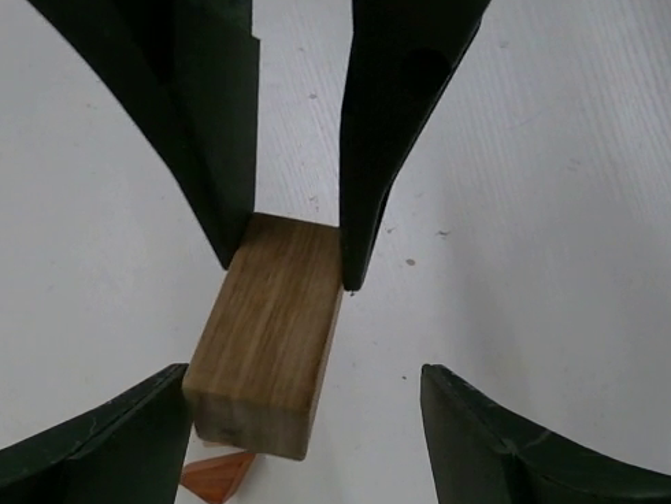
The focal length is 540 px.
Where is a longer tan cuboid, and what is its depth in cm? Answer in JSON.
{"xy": [255, 375], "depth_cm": 12.6}
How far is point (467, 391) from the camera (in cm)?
12.0
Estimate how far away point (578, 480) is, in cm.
7.0
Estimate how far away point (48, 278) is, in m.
0.425
